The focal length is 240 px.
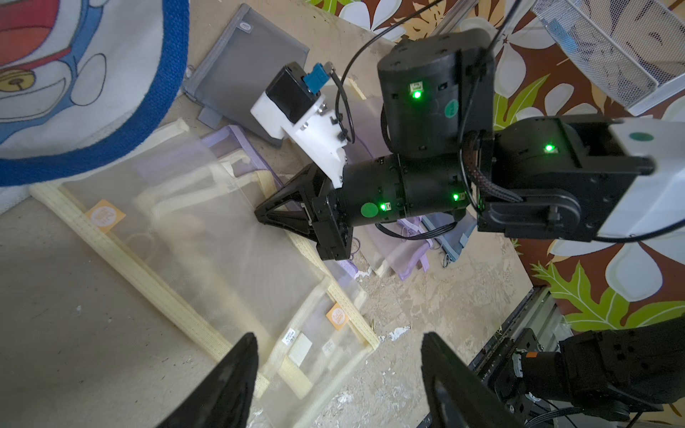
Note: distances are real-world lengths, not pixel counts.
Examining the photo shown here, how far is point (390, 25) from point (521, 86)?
0.375 meters

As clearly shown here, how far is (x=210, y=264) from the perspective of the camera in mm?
226

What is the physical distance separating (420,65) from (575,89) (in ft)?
2.141

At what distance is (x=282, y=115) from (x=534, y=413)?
56.2cm

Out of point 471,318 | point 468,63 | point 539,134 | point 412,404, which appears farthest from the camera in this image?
point 471,318

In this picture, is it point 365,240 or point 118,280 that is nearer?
point 118,280

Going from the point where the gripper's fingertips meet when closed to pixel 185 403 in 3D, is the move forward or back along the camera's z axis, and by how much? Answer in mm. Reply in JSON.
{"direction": "back", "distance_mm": 33}

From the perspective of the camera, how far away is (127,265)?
0.637 ft

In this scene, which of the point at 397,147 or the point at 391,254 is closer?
the point at 397,147

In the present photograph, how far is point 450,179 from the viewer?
185 millimetres

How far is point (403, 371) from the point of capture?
297mm

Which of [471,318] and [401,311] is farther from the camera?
[471,318]

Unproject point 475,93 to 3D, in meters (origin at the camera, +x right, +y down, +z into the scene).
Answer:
(0.079, -0.065, 0.141)

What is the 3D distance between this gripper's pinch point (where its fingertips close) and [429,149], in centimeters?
13.0

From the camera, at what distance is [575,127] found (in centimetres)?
16.9

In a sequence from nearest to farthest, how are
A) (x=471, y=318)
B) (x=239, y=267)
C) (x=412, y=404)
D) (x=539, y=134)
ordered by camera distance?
(x=539, y=134), (x=239, y=267), (x=412, y=404), (x=471, y=318)

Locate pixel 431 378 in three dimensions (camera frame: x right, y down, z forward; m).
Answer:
(0.033, 0.057, 0.088)

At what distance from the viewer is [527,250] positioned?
0.646 metres

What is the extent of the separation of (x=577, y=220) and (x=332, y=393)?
0.246 meters

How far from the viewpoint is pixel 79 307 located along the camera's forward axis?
17.1cm

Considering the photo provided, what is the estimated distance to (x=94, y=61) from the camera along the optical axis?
0.572 feet

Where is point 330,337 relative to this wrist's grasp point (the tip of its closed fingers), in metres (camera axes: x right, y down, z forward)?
(-0.012, 0.078, 0.167)

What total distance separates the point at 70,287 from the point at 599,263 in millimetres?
862

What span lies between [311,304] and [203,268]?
11.4 centimetres

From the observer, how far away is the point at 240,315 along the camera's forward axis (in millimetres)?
224

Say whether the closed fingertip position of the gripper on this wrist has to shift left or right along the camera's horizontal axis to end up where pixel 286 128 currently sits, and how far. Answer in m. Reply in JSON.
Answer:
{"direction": "left", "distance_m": 0.042}

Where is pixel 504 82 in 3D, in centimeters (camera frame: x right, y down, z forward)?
(43.7, -32.2, 64.0)
